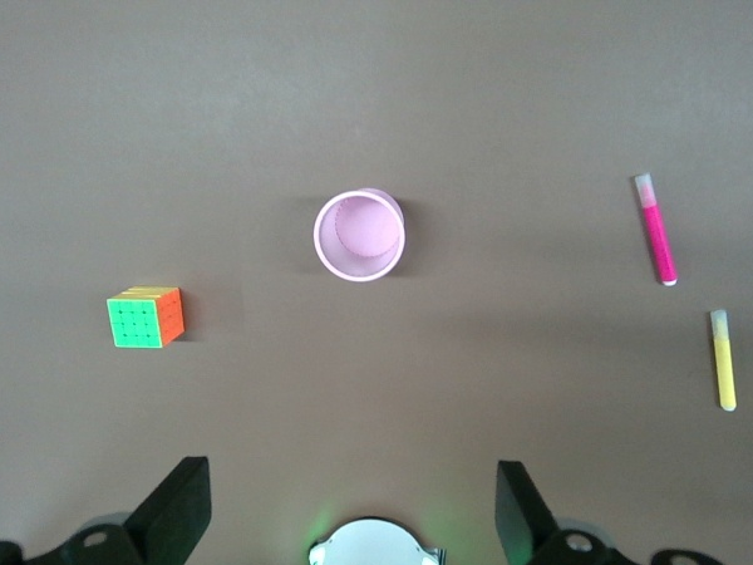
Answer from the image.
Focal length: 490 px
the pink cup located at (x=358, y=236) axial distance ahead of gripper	414 mm
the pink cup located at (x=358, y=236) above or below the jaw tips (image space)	above
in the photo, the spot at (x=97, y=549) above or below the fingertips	below
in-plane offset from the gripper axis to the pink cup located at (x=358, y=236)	left by 20 mm, up by 108 mm
